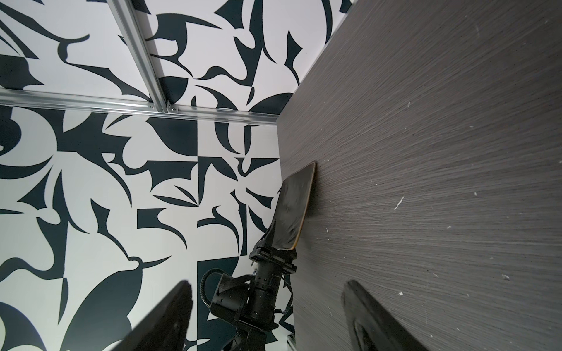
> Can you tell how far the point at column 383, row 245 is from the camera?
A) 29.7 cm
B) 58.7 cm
A
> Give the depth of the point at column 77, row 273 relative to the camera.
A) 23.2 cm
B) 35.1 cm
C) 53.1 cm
C
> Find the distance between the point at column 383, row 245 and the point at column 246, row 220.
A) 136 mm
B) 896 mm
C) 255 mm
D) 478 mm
D
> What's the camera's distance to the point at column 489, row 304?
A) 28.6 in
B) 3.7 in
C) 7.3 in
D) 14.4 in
C
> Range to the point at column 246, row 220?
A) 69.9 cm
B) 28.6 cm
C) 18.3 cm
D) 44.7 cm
A
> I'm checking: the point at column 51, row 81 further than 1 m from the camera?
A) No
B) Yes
A
